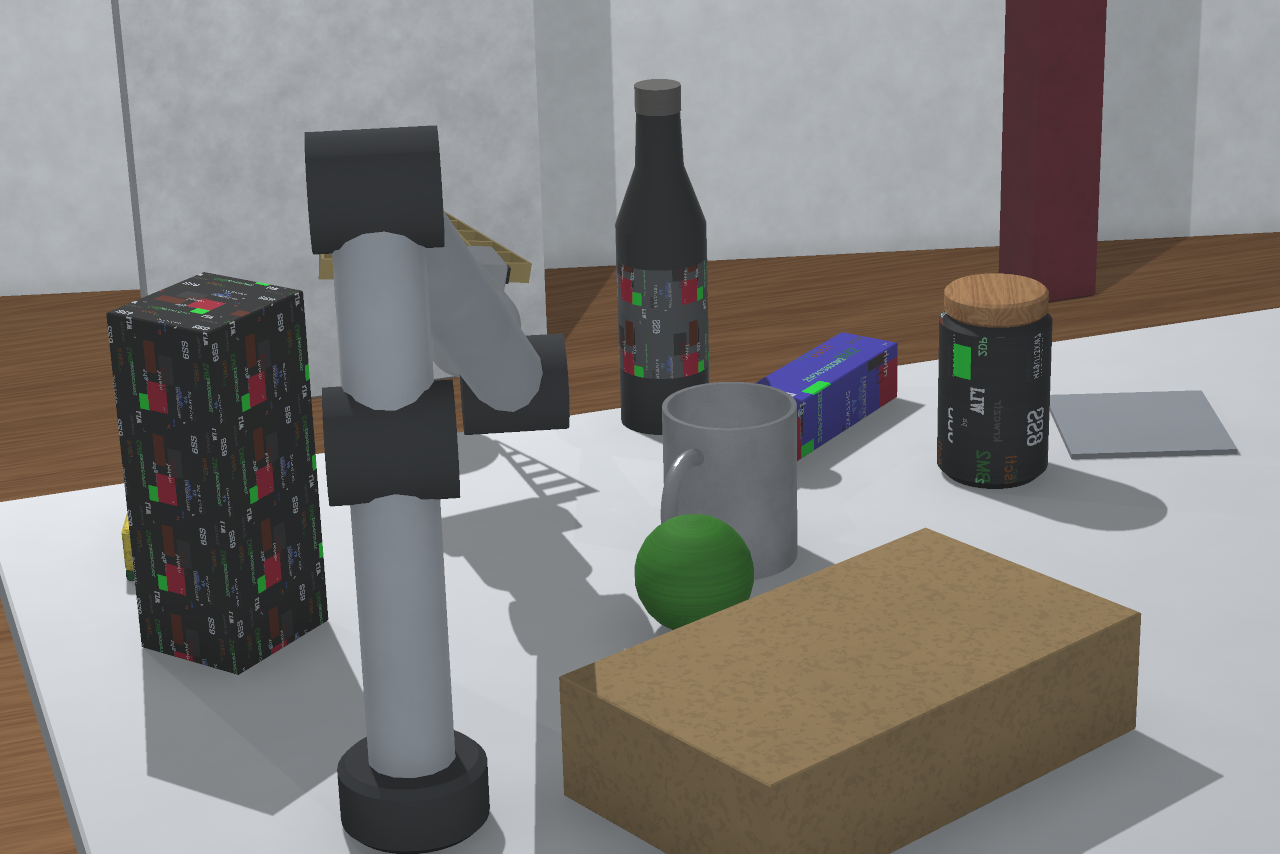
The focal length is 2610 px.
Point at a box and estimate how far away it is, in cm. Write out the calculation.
Position in the image: (219, 469)
Opposite edges: (201, 273), (243, 671)
Apparent span = √((243 − 201)² + (671 − 273)²) = 400 px
Real span ≈ 21.9 cm
Distance = focal length × real span ÷ apparent span = 2610 × 21.9 ÷ 400 = 142.9 cm
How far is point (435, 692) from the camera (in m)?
1.23
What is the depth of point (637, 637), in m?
1.46
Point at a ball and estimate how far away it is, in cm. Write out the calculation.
Position in the image: (692, 570)
Opposite edges: (636, 588), (745, 544)
Apparent span = √((745 − 636)² + (588 − 544)²) = 118 px
Real span ≈ 6.5 cm
Distance = focal length × real span ÷ apparent span = 2610 × 6.5 ÷ 118 = 143.8 cm
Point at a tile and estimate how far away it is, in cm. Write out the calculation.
Position in the image: (1139, 425)
Opposite edges: (1057, 427), (1220, 422)
Apparent span = √((1220 − 1057)² + (427 − 422)²) = 163 px
Real span ≈ 10.8 cm
Distance = focal length × real span ÷ apparent span = 2610 × 10.8 ÷ 163 = 172.9 cm
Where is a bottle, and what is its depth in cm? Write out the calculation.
Position in the image: (660, 266)
Opposite edges: (616, 257), (706, 255)
Apparent span = √((706 − 616)² + (257 − 255)²) = 90 px
Real span ≈ 5.9 cm
Distance = focal length × real span ÷ apparent span = 2610 × 5.9 ÷ 90 = 171.1 cm
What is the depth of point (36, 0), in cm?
404.3
